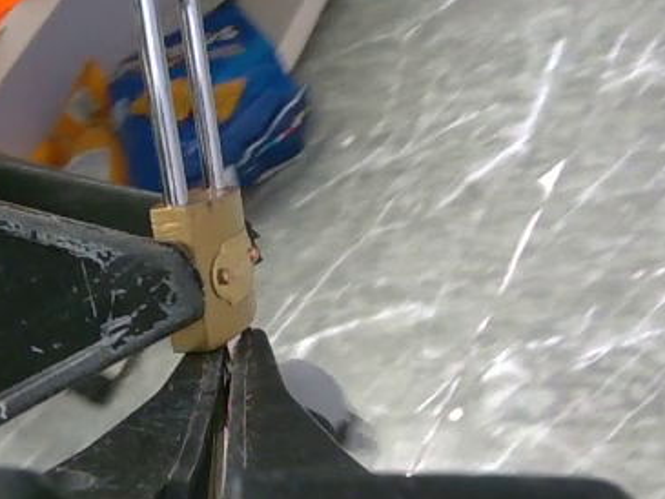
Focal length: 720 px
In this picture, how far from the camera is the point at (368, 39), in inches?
approx. 25.5 inches
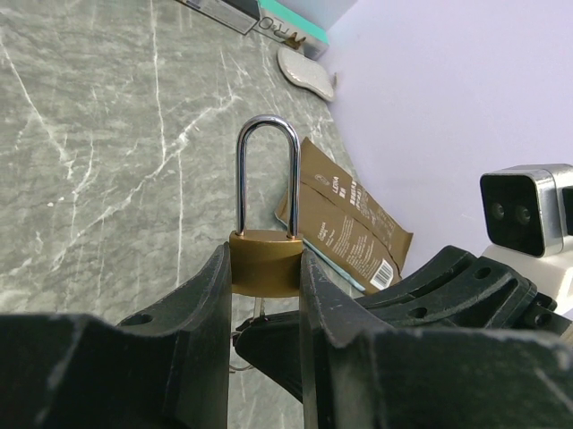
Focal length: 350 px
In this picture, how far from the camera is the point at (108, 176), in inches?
approx. 14.1 inches
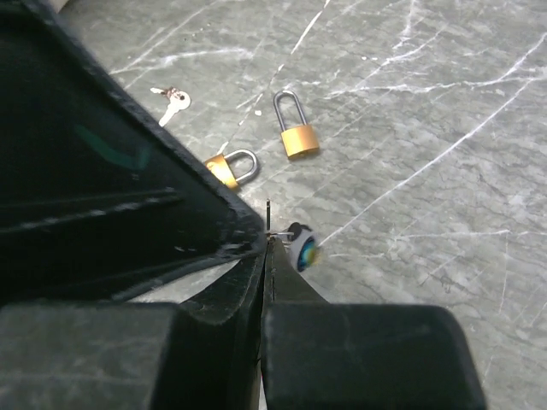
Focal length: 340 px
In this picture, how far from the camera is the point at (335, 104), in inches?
approx. 12.9 inches
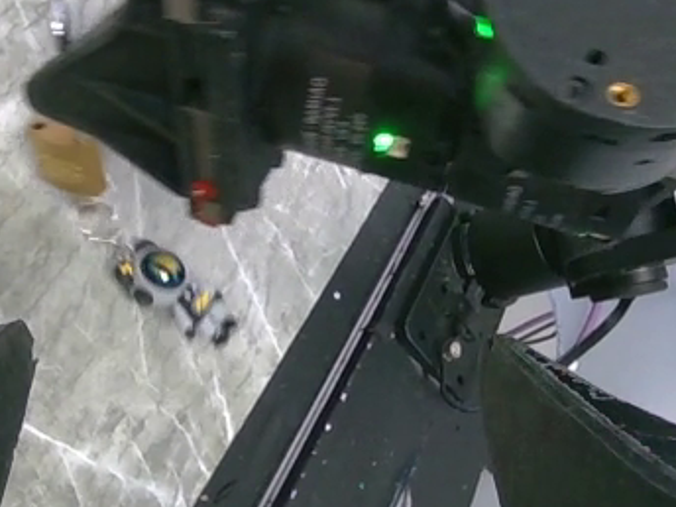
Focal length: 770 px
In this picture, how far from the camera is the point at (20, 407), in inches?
approx. 5.6 inches
